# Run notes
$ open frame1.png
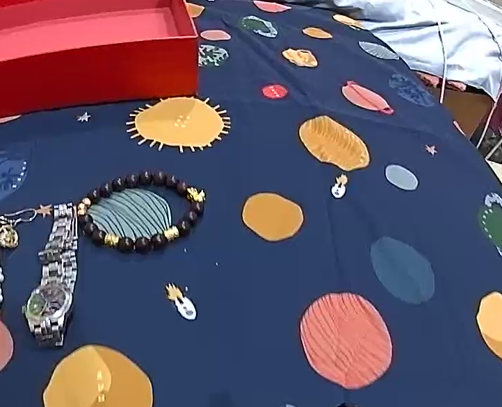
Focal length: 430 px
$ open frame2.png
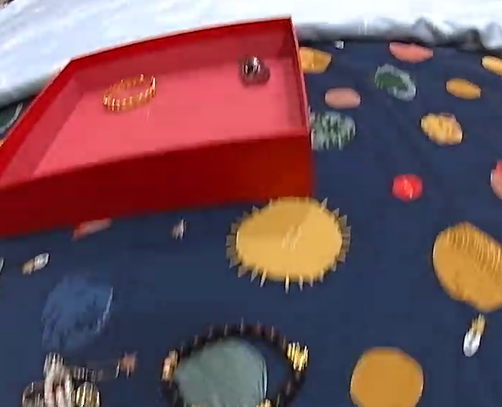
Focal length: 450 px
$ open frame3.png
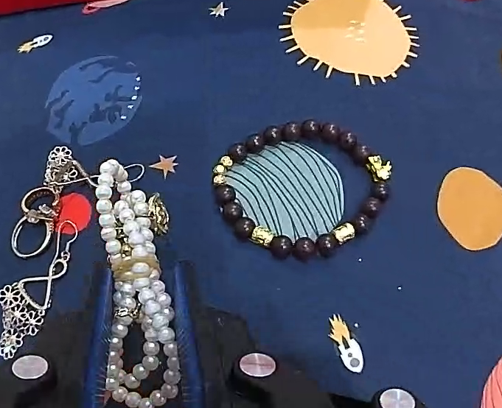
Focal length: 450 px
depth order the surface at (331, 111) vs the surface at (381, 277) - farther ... the surface at (331, 111)
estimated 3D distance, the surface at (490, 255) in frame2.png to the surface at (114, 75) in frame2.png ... 0.412 m
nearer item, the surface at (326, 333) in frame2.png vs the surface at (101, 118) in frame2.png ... the surface at (326, 333) in frame2.png
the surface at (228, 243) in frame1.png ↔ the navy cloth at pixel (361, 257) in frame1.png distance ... 0.073 m
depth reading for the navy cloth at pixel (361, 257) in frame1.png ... 0.230 m
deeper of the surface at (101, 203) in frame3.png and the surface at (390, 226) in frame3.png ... the surface at (390, 226) in frame3.png
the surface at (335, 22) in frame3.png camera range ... 0.218 m
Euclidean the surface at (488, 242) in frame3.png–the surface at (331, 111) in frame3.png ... 0.088 m
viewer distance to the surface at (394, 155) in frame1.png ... 0.307 m
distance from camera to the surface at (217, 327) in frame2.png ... 0.223 m
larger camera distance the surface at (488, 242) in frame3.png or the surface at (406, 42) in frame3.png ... the surface at (406, 42) in frame3.png
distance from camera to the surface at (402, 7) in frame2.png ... 0.485 m
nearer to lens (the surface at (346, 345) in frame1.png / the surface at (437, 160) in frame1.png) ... the surface at (346, 345) in frame1.png
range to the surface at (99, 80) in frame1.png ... 0.295 m
